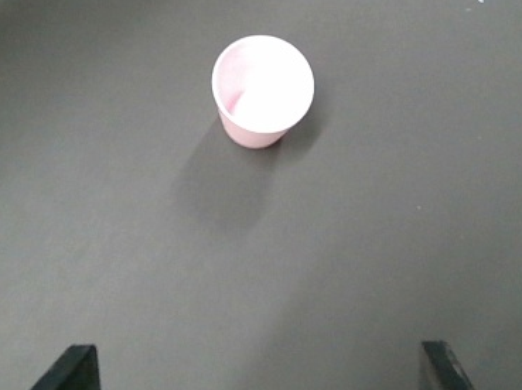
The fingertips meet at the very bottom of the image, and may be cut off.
To point directly at the pink cup seen at <262, 92>, which way does the arm need to shift in the wrist camera view, upward or downward?
up
Along the approach vector, what's the offset from the TCP to the pink cup seen at <262, 92>? Roughly is fine.
0.30 metres
